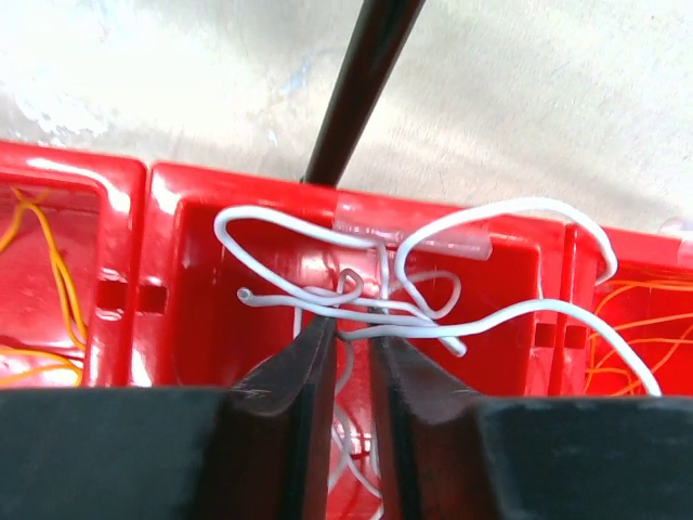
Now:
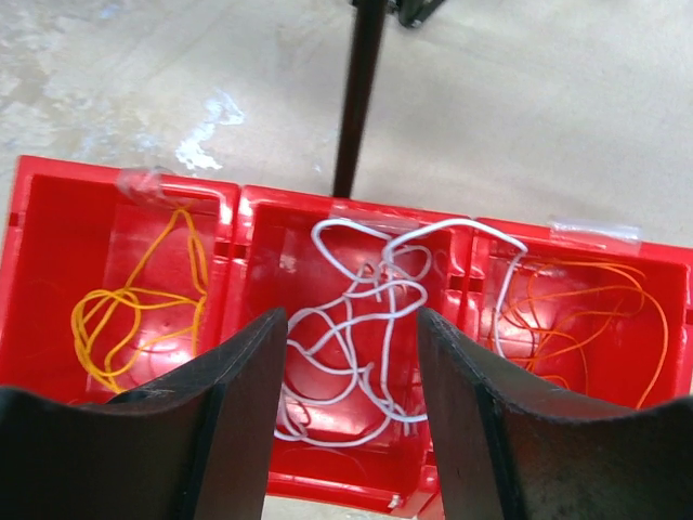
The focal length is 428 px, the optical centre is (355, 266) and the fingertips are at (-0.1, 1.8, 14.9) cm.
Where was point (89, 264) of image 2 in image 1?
out of view
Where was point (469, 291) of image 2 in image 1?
[566, 348]
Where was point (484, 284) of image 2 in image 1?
[586, 334]
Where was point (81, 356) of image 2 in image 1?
out of view
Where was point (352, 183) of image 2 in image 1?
[346, 162]
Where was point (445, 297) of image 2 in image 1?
[529, 359]
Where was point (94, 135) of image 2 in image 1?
out of view
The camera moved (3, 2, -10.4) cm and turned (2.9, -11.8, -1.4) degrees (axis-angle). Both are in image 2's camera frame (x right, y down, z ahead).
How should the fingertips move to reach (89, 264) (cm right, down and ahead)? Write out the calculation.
Match in image 1: out of view, so can't triangulate
Estimated depth ≈ 27.7 cm
Right of the camera ≈ -17.4 cm
Down from the camera ≈ -0.1 cm
From the fingertips = (right, down, depth) − fingertips = (-17.4, -0.1, 27.7) − (-0.1, 1.8, 14.9) = (-17.3, -1.9, 12.8) cm
Between the fingers? no
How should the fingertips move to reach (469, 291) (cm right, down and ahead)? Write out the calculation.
Match in image 1: (566, 348)
Lens distortion: small
With the camera's turn undone = (566, 348) rotated by (-2.9, 11.8, 1.4) degrees = (691, 391)
Shift in x = 691 − 469 = 222 px
Pixels from centre = 691 − 355 = 336 px
Depth = (focal length × move right − pixels from centre × move ahead) ÷ shift = (428 × 3 − 336 × (-10.4)) ÷ 222 = (1284 − (-3494.4)) ÷ 222 = 4778.4 ÷ 222 = 21.5 cm
Right of the camera = (x − centre x) × depth ÷ focal length = (469 − 355) × 21.5 ÷ 428 = 5.7 cm
Down from the camera = (y − centre y) × depth ÷ focal length = (291 − 266) × 21.5 ÷ 428 = 1.3 cm
From the fingertips = (right, down, depth) − fingertips = (5.7, 1.3, 21.5) − (-0.1, 1.8, 14.9) = (5.8, -0.5, 6.6) cm
Between the fingers? no
